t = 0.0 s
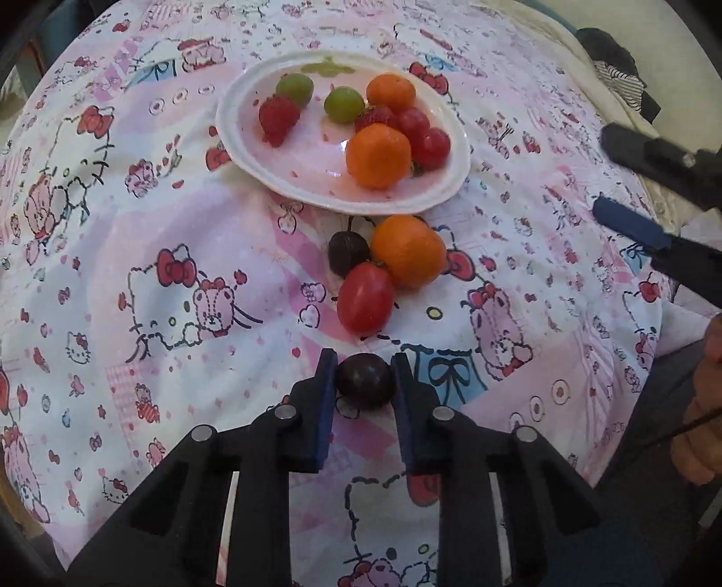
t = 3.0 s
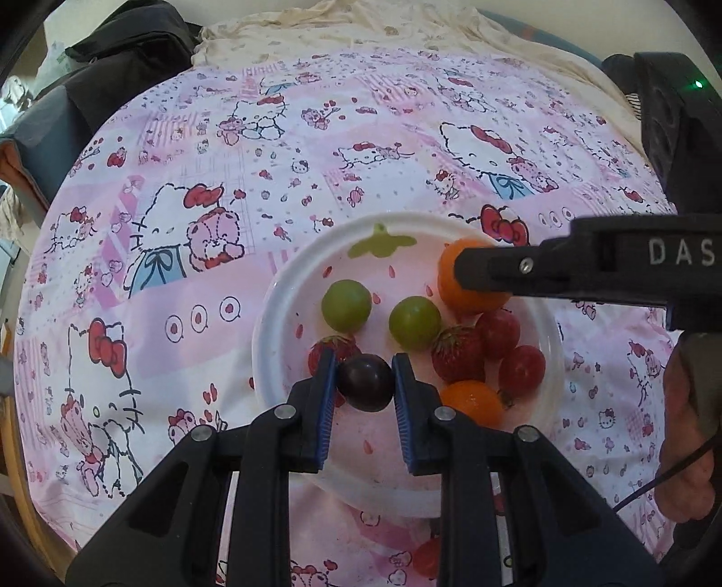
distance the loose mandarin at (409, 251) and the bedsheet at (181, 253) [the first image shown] Estimated: 0.119 metres.
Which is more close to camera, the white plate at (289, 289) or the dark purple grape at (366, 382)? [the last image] Should be the dark purple grape.
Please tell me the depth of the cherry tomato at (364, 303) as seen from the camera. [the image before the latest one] I'd estimate 0.126 metres.
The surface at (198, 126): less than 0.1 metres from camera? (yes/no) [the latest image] No
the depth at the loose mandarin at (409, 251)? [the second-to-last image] Approximately 0.136 metres.
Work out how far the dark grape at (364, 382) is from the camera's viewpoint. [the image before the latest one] It's roughly 0.103 metres from the lens.
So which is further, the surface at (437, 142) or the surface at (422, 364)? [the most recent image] The farther one is the surface at (437, 142).
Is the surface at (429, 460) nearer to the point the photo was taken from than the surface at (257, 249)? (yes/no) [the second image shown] Yes
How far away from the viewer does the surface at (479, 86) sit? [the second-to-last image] Its depth is about 0.251 metres.
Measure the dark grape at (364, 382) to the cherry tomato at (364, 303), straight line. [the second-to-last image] Roughly 0.038 metres.
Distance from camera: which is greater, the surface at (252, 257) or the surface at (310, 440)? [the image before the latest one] The surface at (252, 257) is the more distant one.
